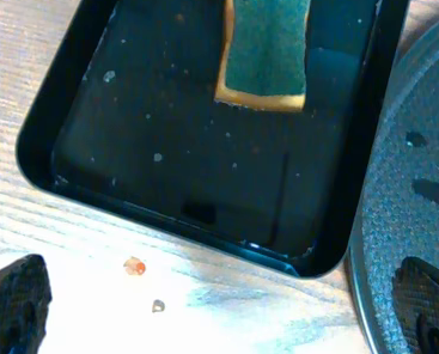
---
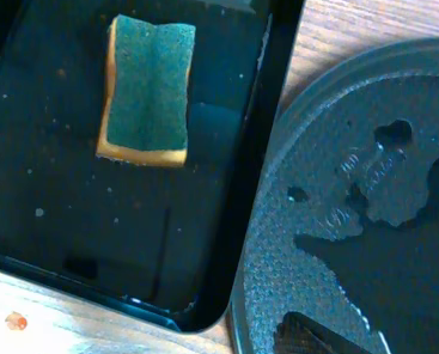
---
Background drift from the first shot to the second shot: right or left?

left

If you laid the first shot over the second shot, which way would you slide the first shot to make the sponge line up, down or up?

down

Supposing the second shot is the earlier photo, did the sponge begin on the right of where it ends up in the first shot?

no

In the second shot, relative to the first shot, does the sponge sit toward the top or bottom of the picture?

bottom

